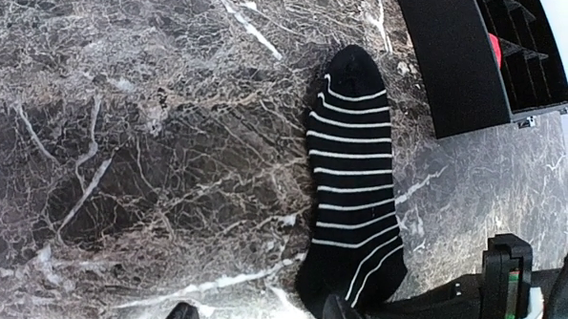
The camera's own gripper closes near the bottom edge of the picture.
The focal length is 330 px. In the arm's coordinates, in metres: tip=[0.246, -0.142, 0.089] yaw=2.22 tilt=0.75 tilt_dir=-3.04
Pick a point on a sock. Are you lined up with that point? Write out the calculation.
Sock: pixel (353, 180)
Where the gripper would land if lowered straight down: (193, 269)
Gap right in the picture ≈ 0.107 m
Gap up in the picture ≈ 0.050 m
Picture right, in the arm's axes = (cos(yaw), sin(yaw)) = (cos(2.22), sin(2.22)) = (-0.605, 0.797)
Picture up, in the arm's axes = (-sin(yaw), cos(yaw)) = (-0.797, -0.605)
Move = gap right * picture right + gap up * picture up = 0.107 * (-0.605, 0.797) + 0.050 * (-0.797, -0.605) = (-0.105, 0.055) m
Goal = tip + move = (0.246, -0.142) + (-0.105, 0.055) = (0.141, -0.087) m
Length of the move = sqrt((-0.105)^2 + 0.055^2) = 0.119 m
Lined up (within 0.02 m)? 0.119 >= 0.02, so no
